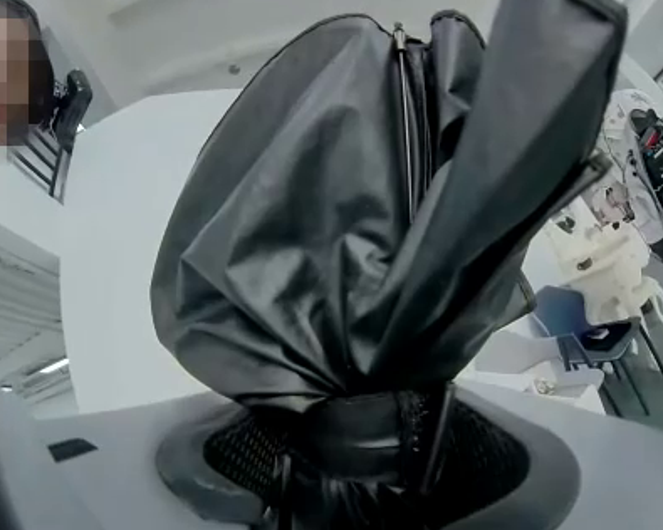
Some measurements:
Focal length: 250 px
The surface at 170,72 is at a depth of 3.3 m.
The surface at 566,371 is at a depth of 0.9 m.
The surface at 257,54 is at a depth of 3.6 m.
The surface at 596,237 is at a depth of 1.3 m.
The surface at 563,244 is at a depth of 1.4 m.
